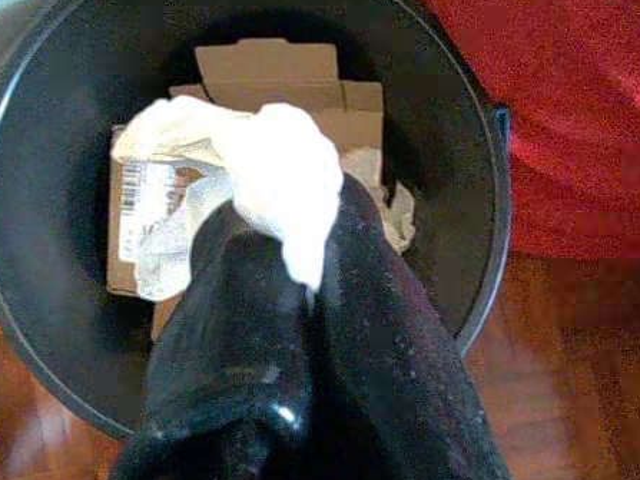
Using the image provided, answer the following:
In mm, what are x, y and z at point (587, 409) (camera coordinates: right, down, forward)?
(276, 176, 614)

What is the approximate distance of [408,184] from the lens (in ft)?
1.399

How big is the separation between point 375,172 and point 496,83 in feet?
0.423

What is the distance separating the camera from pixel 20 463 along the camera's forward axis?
565mm

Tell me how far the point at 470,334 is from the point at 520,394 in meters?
0.319

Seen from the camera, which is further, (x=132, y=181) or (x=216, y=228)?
(x=132, y=181)

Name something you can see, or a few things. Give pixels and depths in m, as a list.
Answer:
- black bin (36, 101): 0.341 m
- crumpled white tissue (257, 171): 0.068 m

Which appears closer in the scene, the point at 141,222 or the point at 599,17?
the point at 599,17

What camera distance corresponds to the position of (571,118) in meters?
0.302

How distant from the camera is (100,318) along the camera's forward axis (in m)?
0.411

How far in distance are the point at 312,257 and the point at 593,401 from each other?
2.100 ft

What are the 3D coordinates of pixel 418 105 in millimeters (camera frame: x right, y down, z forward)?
(62, -85, 377)

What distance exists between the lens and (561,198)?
0.392 meters

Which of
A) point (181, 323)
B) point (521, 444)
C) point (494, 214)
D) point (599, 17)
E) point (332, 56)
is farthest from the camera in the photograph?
point (521, 444)

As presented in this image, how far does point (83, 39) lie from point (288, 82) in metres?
0.144

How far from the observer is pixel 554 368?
61.8 cm

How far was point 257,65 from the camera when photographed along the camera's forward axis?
414mm

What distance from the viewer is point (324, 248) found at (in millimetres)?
68
